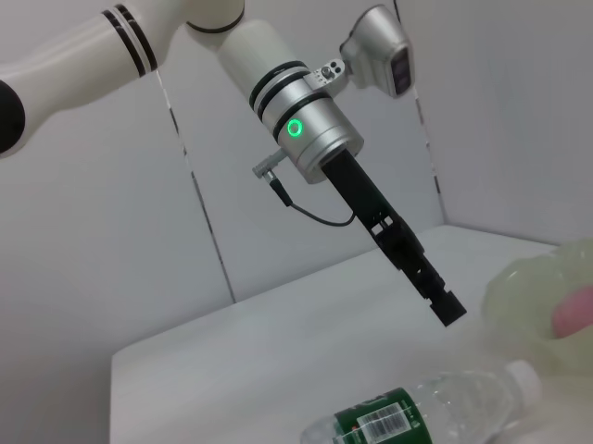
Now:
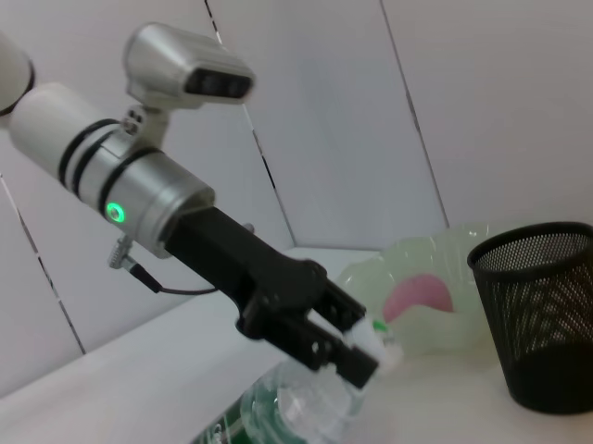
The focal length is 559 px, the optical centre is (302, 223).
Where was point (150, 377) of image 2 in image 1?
[295, 338]
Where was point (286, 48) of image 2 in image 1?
[469, 15]
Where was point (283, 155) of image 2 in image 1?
[447, 129]
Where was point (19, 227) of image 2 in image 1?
[190, 178]
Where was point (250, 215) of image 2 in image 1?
[403, 187]
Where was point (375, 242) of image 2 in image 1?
[541, 233]
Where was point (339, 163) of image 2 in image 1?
[511, 143]
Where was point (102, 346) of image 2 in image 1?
[250, 297]
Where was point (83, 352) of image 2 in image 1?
[234, 301]
